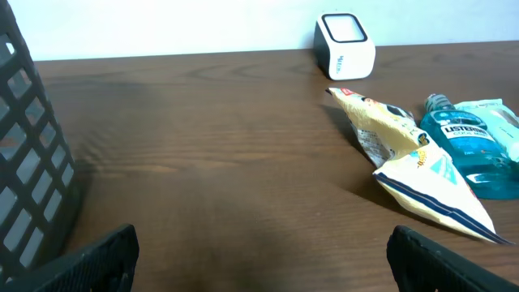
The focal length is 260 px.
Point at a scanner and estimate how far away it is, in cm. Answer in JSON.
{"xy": [345, 45], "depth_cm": 45.3}
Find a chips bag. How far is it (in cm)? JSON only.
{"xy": [405, 154], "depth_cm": 25.9}
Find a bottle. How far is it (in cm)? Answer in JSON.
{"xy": [470, 146], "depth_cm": 30.2}
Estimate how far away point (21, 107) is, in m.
0.178
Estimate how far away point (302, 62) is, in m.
0.541
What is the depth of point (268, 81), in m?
0.480
